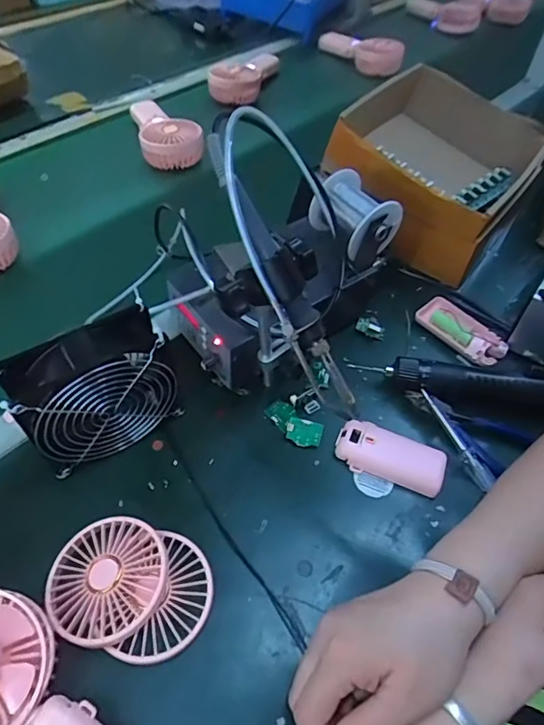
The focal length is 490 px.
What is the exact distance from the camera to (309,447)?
44.3cm

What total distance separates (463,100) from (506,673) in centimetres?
64.4

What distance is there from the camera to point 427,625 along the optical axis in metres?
0.298

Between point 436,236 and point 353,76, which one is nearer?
point 436,236

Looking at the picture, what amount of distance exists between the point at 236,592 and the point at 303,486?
101 millimetres

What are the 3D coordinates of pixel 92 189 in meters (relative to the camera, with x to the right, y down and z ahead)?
(-0.252, -0.243, 0.690)

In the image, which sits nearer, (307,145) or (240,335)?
(240,335)

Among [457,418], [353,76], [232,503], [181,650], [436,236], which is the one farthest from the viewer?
[353,76]

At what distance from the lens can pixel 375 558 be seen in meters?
0.386

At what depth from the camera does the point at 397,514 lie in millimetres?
409

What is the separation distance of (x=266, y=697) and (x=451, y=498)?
0.694ft

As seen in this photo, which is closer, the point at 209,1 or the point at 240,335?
the point at 240,335

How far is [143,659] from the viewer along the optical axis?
0.336 meters

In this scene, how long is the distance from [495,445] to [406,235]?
0.830 ft

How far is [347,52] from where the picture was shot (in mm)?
949

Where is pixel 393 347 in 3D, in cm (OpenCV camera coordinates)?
(12.9, -1.6, 52.5)

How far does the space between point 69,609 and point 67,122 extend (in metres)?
0.700

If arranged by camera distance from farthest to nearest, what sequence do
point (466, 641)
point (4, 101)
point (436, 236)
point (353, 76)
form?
1. point (353, 76)
2. point (4, 101)
3. point (436, 236)
4. point (466, 641)

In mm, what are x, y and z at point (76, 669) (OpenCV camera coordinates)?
(-131, 205, 330)

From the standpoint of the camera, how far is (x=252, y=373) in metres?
0.480

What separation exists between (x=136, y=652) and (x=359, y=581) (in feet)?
0.550

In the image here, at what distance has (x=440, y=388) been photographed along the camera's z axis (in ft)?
1.516

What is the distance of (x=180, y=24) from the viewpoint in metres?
1.010
